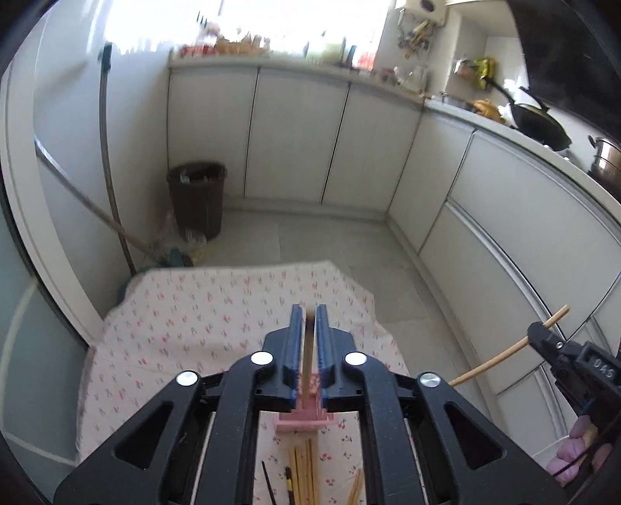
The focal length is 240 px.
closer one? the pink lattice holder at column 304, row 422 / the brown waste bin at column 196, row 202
The pink lattice holder is closer to the camera.
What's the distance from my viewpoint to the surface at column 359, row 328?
The surface at column 359, row 328 sits about 468 mm away.
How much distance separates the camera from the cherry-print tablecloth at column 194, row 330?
Roughly 390 mm from the viewpoint.
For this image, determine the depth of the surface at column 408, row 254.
1180 mm from the camera.
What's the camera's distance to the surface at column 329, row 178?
That's 1158 mm.
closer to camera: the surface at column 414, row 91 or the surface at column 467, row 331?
That's the surface at column 467, row 331.
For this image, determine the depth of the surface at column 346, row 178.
Its depth is about 1167 mm.
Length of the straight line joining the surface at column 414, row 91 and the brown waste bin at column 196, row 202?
Just about 1301 mm.
